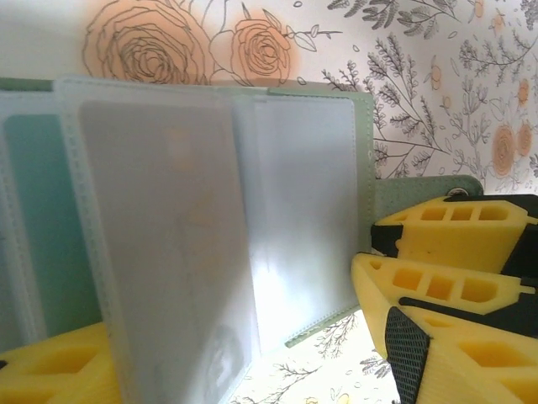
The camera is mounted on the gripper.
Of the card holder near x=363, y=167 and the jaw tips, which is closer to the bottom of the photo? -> The jaw tips
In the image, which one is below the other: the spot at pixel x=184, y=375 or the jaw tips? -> The spot at pixel x=184, y=375
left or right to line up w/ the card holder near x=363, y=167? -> Right
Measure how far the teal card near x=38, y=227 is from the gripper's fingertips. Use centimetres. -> Approx. 6.8cm
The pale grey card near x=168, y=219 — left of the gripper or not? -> Yes
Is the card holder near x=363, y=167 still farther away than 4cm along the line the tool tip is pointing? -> Yes
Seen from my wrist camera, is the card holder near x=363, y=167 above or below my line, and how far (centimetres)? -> Up by 1.8cm
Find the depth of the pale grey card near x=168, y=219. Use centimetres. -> Approx. 8.0cm
